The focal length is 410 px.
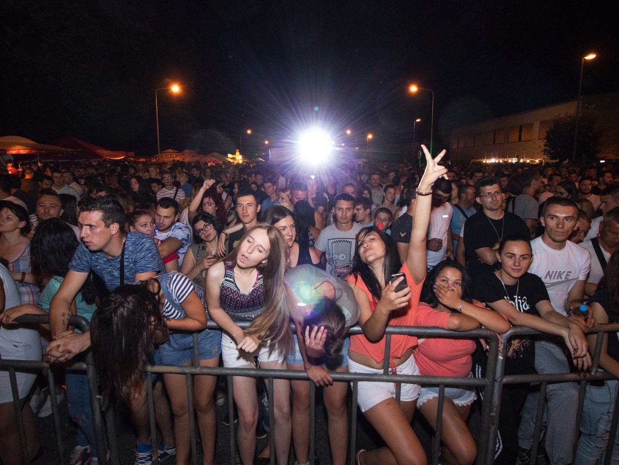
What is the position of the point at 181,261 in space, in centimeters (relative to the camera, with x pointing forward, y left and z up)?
(506, 160, -37)

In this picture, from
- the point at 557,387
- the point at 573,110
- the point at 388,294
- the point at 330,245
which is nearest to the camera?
the point at 388,294

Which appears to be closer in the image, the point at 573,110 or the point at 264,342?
the point at 264,342

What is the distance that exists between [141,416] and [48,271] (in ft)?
5.09

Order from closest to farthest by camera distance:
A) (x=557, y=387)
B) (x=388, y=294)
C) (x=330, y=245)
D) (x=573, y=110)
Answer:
(x=388, y=294), (x=557, y=387), (x=330, y=245), (x=573, y=110)

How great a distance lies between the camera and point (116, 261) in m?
3.28

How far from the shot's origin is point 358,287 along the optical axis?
10.2ft

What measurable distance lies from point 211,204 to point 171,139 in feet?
145

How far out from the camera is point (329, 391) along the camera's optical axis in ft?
10.3

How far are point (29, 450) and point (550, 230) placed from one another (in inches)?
200

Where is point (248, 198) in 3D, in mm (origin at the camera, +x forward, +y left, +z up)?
(4470, 675, 371)

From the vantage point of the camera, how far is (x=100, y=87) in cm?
3395

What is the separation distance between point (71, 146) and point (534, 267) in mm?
21942

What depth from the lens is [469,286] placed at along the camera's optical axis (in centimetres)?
347

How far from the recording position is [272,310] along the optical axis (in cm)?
301

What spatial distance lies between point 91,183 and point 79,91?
2700 centimetres

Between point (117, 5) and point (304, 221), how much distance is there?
120 ft

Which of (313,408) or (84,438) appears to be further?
(84,438)

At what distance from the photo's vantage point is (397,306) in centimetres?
257

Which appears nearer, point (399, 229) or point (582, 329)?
point (582, 329)

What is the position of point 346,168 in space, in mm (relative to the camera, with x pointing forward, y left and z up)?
(22200, -2041, 3469)

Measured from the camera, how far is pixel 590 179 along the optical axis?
11.9m

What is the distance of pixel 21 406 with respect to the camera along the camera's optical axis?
128 inches
